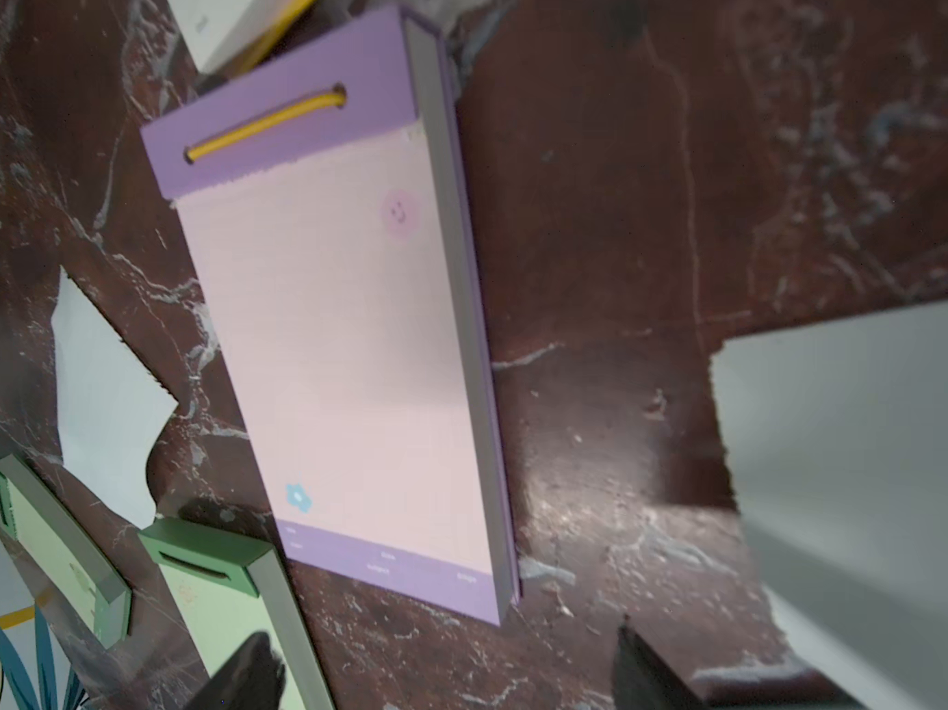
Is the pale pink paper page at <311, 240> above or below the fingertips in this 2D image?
above

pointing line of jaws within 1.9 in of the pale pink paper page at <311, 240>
no

